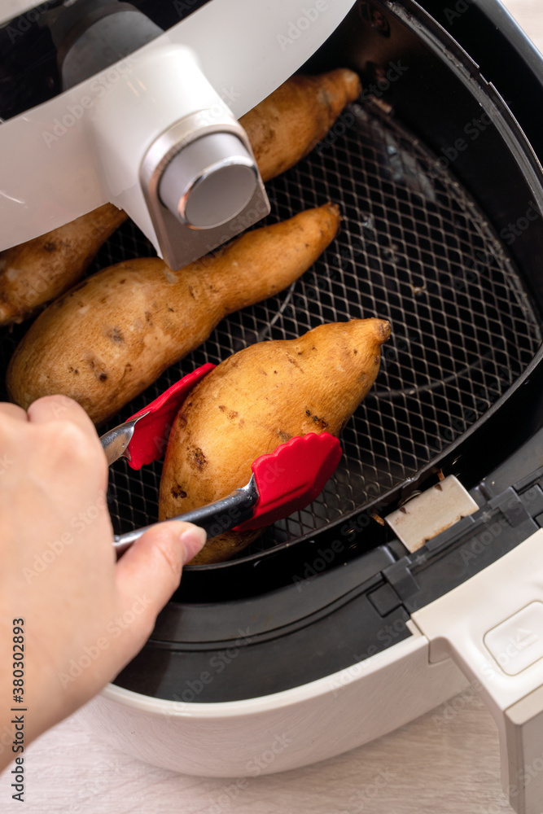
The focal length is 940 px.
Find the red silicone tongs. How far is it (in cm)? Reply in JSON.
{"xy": [266, 489], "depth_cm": 40.5}
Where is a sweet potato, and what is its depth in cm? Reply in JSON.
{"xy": [156, 313], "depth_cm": 46.2}
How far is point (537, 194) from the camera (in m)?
0.432
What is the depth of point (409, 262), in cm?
50.9
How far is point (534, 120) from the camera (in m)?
0.453
